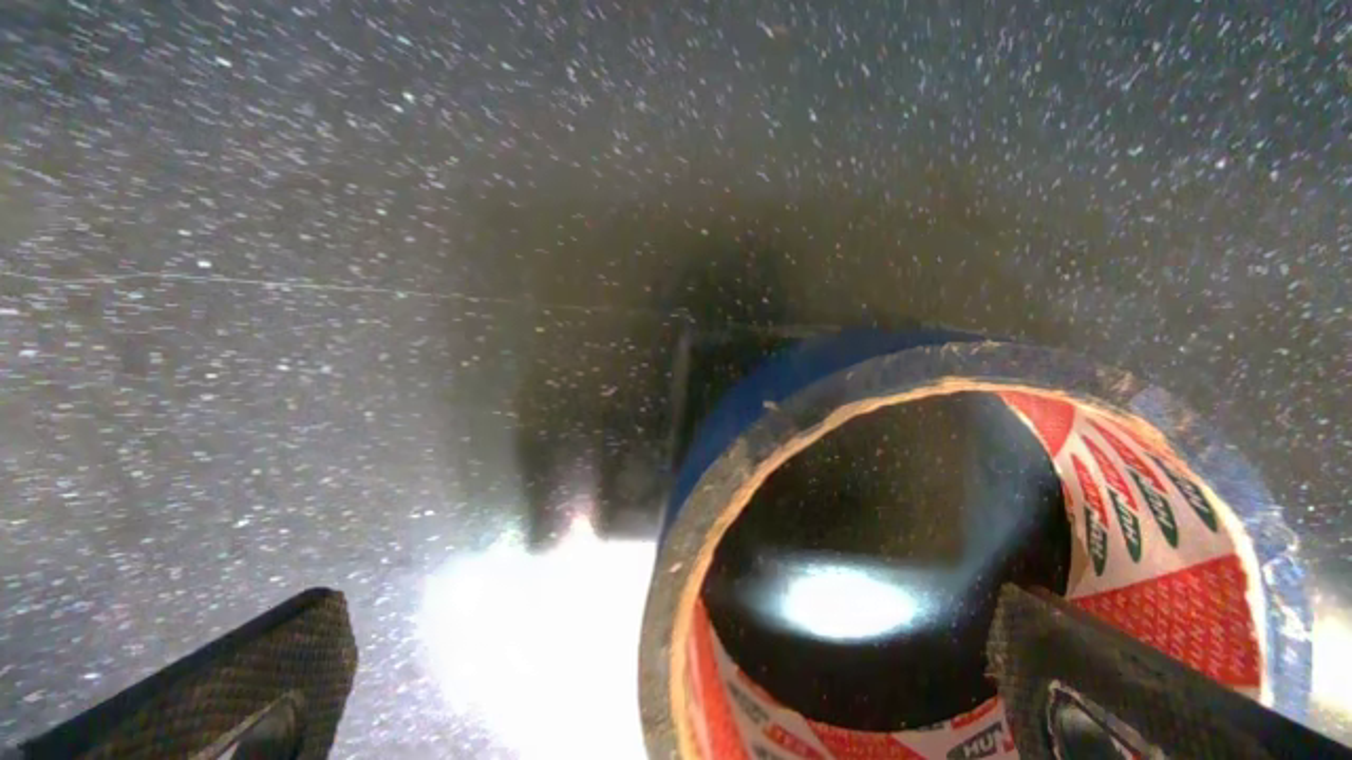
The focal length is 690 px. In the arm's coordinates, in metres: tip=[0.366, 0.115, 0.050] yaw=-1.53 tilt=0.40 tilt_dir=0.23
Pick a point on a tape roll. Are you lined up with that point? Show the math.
Tape roll: pixel (738, 486)
Where the gripper would land: (674, 598)
Error right in the image ≈ 0.009 m
Error up in the image ≈ 0.019 m
Image right, in the arm's axes = (cos(yaw), sin(yaw)) = (cos(-1.53), sin(-1.53)) = (0.041, -0.999)
Image up, in the arm's axes = (-sin(yaw), cos(yaw)) = (0.999, 0.041)
Move = error right × image right + error up × image up = 0.009 × (0.041, -0.999) + 0.019 × (0.999, 0.041) = (0.019, -0.008) m
New position = tip + move = (0.366, 0.115) + (0.019, -0.008) = (0.385, 0.107) m
Length of the move = √(0.019² + (-0.008)²) = 0.021 m
Lined up (within 0.02 m)? 0.021 ≥ 0.02, so no
